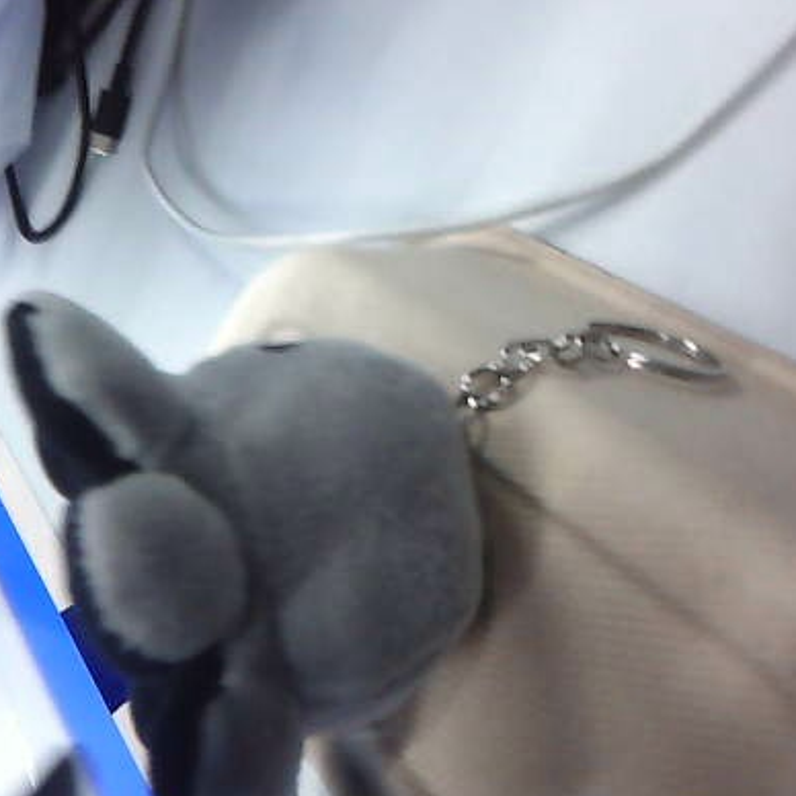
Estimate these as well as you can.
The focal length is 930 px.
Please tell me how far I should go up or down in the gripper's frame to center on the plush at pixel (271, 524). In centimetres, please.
1.3 up
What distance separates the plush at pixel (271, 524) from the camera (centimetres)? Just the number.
10.6
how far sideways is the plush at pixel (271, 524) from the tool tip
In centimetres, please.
0.6 right
